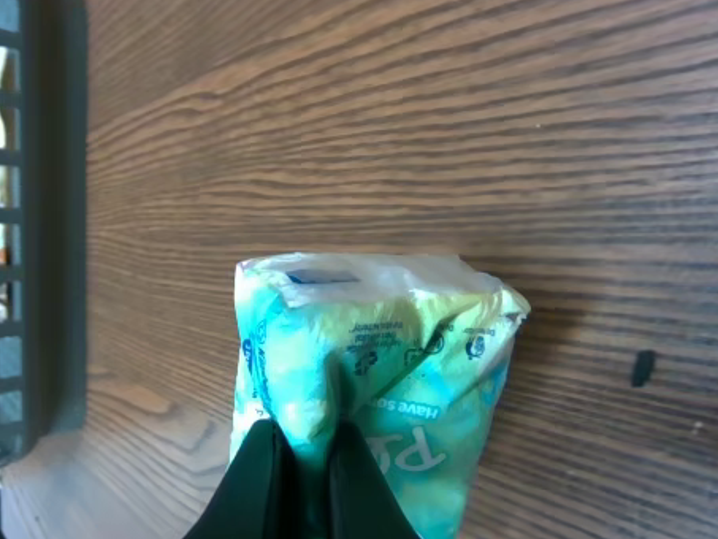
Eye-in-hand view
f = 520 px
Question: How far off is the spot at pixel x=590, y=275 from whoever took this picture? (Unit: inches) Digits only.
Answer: 4.8

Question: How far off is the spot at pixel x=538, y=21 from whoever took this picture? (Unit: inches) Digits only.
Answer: 5.1

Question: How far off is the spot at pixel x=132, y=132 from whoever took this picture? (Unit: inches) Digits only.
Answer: 11.4

